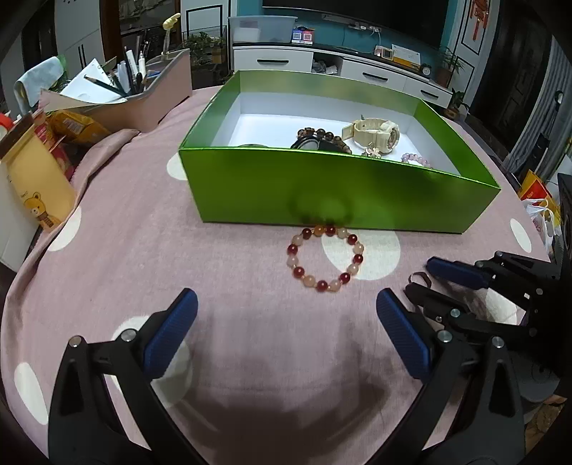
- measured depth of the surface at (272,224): 18.1 cm
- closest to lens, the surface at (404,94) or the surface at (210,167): the surface at (210,167)
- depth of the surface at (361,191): 14.6 cm
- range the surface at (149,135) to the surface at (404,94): 38.5 cm
